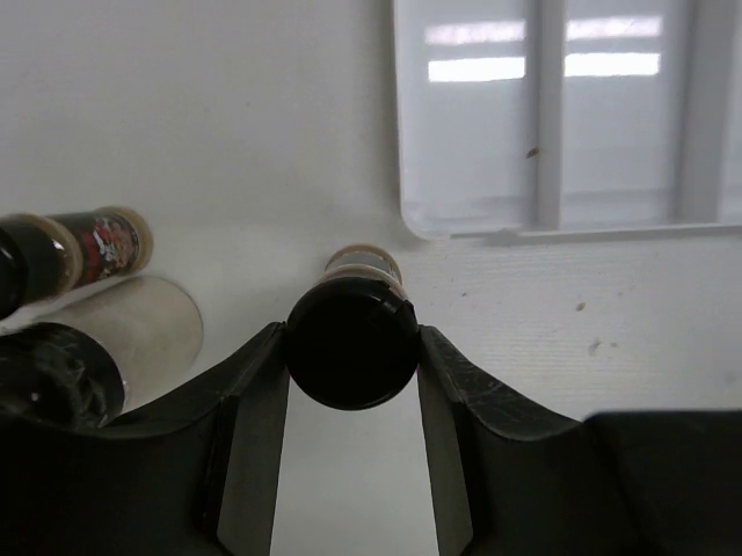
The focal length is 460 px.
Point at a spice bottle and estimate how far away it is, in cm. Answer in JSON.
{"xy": [58, 254], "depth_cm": 18.6}
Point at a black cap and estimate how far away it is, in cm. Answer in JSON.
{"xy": [351, 329], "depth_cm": 13.3}
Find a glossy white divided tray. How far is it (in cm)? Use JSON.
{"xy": [554, 115], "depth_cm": 24.4}
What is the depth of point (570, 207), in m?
0.257
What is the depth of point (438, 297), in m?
0.271
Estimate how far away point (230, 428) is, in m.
0.083
